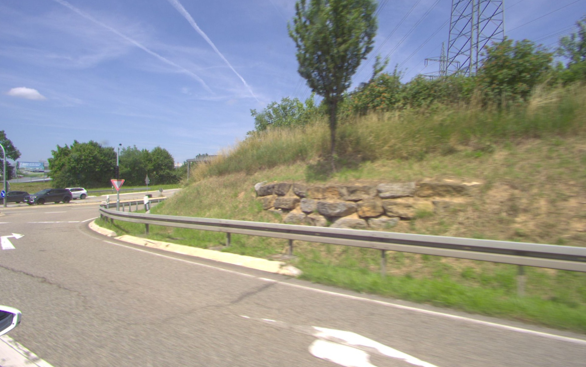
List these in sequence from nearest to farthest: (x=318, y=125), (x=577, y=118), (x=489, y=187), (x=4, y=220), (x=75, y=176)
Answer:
(x=489, y=187)
(x=577, y=118)
(x=318, y=125)
(x=4, y=220)
(x=75, y=176)

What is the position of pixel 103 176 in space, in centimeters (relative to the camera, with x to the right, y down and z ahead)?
(-3922, -132, 6510)

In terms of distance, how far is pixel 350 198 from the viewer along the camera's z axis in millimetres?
8151

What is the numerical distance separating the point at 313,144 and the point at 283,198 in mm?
3755

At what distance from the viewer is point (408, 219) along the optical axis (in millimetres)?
7576

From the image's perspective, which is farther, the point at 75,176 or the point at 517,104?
the point at 75,176

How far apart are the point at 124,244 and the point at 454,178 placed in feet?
30.5

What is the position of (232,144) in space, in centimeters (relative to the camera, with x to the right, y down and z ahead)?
(-354, -219, 1840)

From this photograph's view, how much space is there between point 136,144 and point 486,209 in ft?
245

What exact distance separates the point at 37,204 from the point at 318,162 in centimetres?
3120

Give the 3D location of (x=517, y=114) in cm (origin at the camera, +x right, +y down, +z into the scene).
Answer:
(637, -188, 878)

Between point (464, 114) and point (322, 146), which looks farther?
point (322, 146)

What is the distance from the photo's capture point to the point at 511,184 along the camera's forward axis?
22.7 ft

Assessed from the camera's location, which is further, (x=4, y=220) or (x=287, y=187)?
(x=4, y=220)

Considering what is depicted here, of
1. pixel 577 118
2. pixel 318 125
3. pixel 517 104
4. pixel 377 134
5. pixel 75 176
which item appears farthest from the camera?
pixel 75 176

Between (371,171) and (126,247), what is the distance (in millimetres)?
7202

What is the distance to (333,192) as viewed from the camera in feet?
27.8

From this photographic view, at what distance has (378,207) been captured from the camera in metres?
7.63

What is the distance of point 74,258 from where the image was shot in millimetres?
7160

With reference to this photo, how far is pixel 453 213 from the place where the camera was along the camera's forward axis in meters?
6.99

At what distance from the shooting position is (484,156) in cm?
804

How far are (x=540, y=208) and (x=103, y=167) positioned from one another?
7292 centimetres

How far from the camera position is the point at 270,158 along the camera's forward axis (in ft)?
44.9
